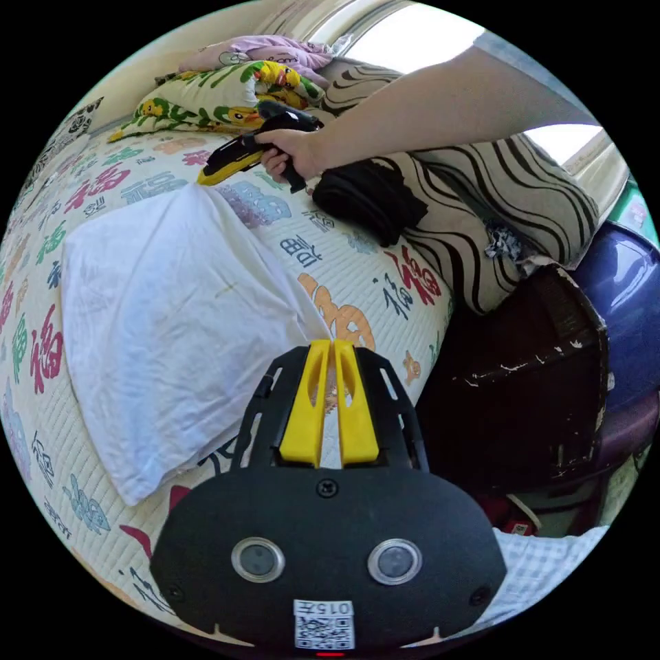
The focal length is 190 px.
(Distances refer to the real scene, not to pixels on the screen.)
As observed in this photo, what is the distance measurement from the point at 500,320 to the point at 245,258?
713 mm

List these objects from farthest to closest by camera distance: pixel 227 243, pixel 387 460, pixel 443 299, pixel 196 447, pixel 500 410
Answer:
pixel 443 299
pixel 500 410
pixel 227 243
pixel 196 447
pixel 387 460

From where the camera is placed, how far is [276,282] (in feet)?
0.801

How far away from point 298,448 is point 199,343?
6.88 inches

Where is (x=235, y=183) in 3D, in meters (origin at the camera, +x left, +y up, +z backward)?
(0.238, 0.367, -0.340)

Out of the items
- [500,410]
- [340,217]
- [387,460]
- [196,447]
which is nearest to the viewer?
[387,460]

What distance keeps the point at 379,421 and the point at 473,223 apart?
2.136 ft

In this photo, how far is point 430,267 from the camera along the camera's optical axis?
0.585 meters

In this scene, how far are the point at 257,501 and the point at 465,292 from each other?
2.367 ft

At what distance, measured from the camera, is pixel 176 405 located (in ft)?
0.459

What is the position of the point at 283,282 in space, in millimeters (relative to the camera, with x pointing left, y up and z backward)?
(69, 73, -253)

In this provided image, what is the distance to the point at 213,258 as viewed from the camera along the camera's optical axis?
216 mm

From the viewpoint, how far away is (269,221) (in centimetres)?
33.9

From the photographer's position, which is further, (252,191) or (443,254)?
(443,254)

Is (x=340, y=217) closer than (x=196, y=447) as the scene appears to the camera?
No

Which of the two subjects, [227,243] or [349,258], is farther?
[349,258]

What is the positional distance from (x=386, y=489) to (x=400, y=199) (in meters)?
0.565

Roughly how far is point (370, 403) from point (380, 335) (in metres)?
0.280

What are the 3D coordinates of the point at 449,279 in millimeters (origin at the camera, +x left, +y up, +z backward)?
(-388, 191, -566)

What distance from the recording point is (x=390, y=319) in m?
0.381

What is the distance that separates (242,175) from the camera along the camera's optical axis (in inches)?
14.29

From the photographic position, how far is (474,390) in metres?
0.409

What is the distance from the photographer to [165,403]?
13.3cm
